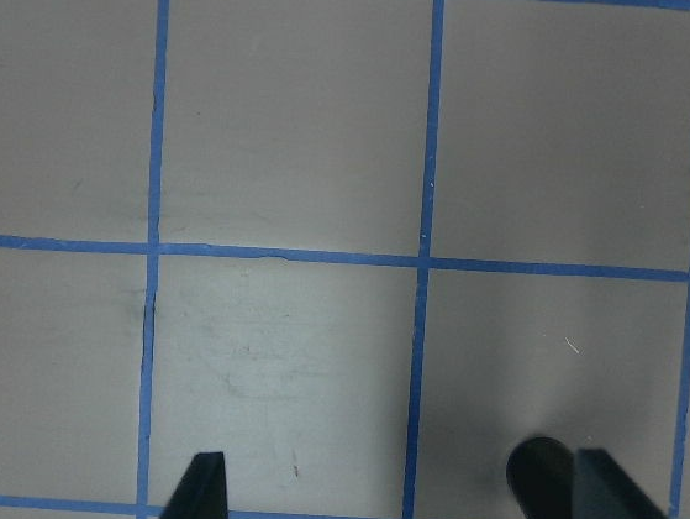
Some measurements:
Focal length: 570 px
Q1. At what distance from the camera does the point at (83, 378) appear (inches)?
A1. Approximately 20.3 inches.

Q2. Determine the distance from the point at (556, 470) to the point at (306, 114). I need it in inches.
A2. Approximately 14.0 inches.

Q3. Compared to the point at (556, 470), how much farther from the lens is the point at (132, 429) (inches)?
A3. Approximately 3.1 inches.

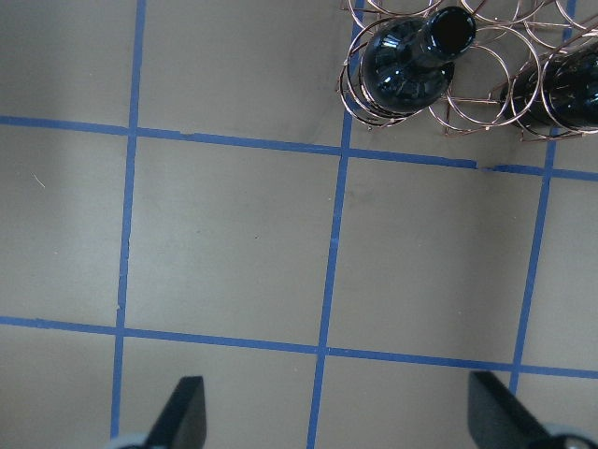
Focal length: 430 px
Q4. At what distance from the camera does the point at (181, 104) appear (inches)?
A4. Approximately 19.3 inches.

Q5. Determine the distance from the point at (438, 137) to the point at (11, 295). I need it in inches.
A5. Approximately 21.2 inches.

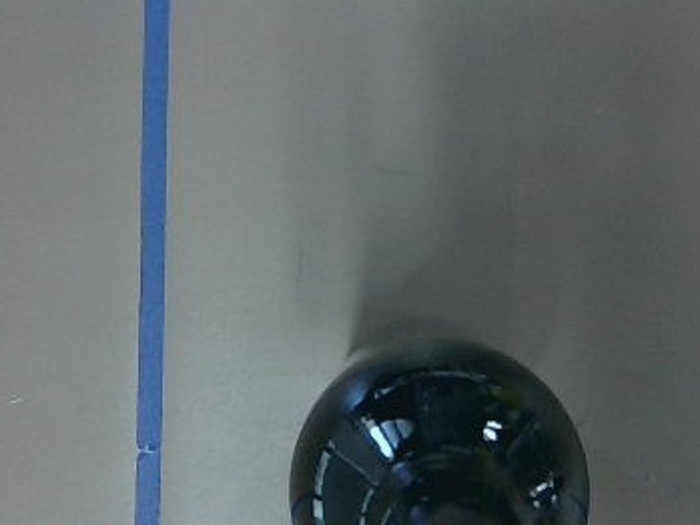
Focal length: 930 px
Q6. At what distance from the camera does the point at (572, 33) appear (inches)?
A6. Approximately 14.5 inches.

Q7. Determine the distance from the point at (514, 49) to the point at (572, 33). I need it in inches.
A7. Approximately 1.0 inches.

